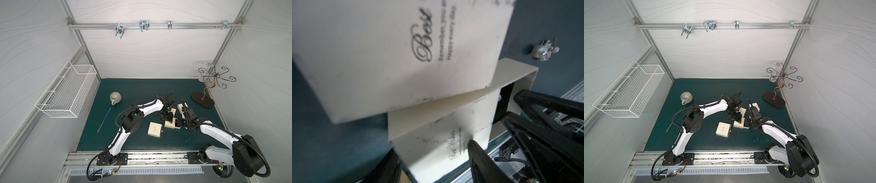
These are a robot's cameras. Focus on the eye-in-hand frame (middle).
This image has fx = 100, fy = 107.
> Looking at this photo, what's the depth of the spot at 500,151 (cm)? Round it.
25 centimeters
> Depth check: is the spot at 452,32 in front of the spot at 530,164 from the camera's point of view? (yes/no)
yes
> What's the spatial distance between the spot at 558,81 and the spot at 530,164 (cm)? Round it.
19 centimeters
